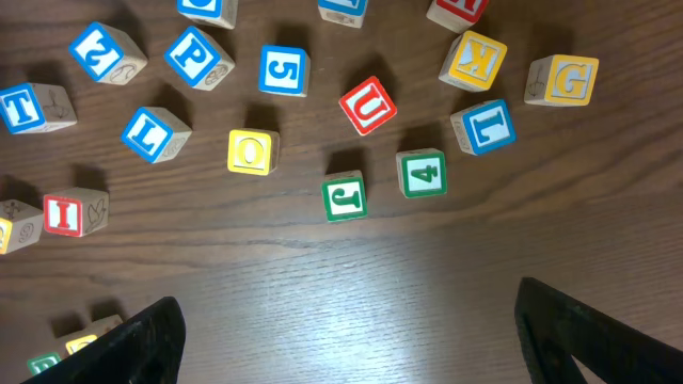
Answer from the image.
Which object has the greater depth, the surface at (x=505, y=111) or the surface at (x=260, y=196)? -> the surface at (x=260, y=196)
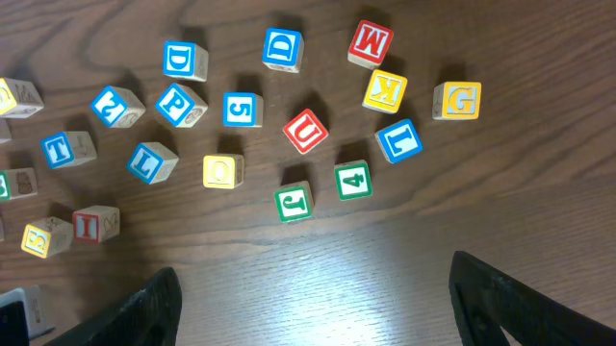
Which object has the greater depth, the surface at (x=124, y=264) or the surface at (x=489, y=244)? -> the surface at (x=124, y=264)
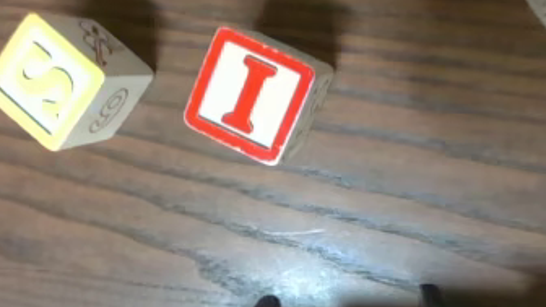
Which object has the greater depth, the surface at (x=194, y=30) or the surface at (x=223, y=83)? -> the surface at (x=194, y=30)
